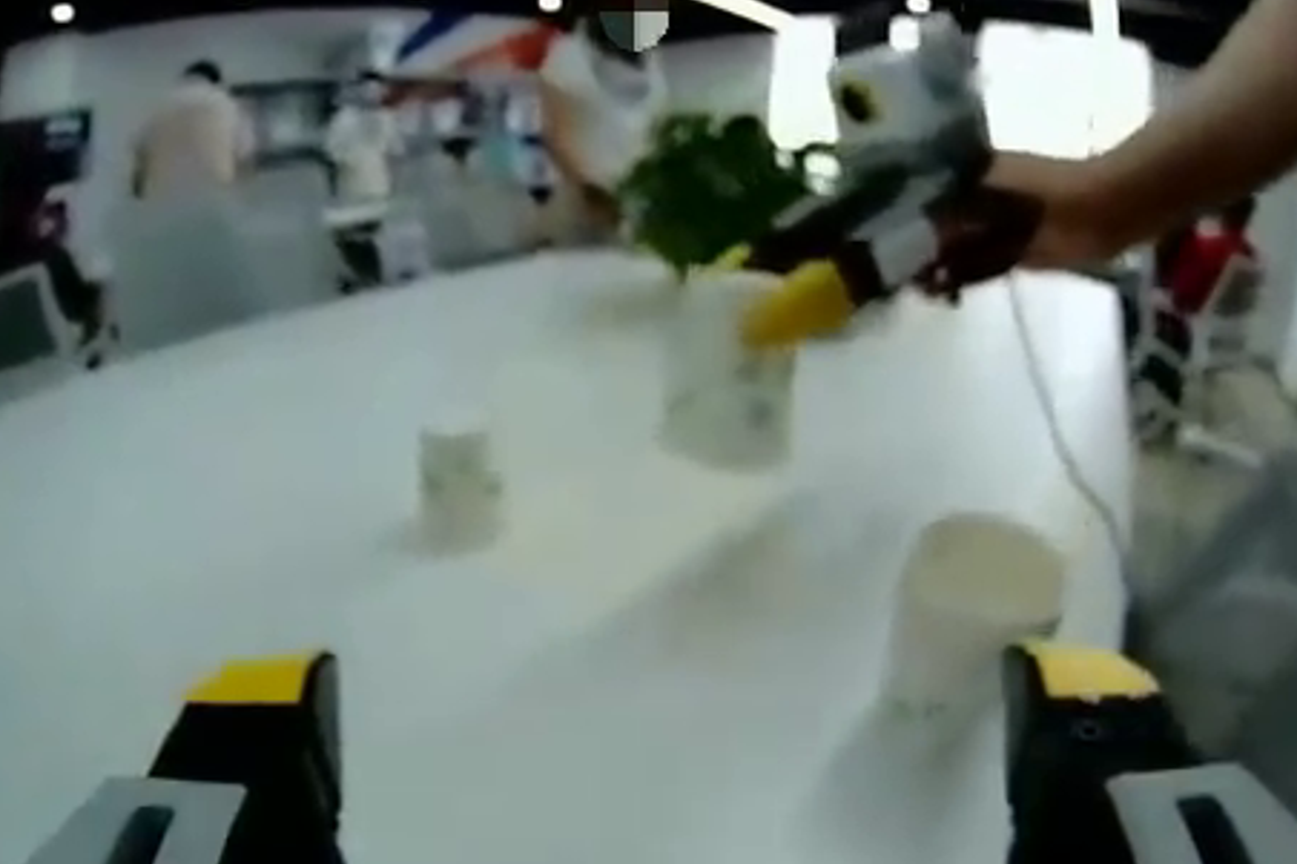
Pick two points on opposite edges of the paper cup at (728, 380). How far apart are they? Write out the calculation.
True size: about 8.6 cm
Opposite edges: (724, 466), (735, 274)
Apparent size = sqrt((735 - 724)^2 + (466 - 274)^2) = 192 px
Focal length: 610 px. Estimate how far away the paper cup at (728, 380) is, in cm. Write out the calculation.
Depth = focal length * true size / apparent size = 610 * 8.6 / 192 = 27.3 cm
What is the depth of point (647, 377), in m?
0.676
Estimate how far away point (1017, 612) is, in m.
0.179
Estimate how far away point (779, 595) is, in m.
0.351
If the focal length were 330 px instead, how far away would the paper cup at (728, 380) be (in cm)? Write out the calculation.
Depth = focal length * true size / apparent size = 330 * 8.6 / 192 = 14.8 cm
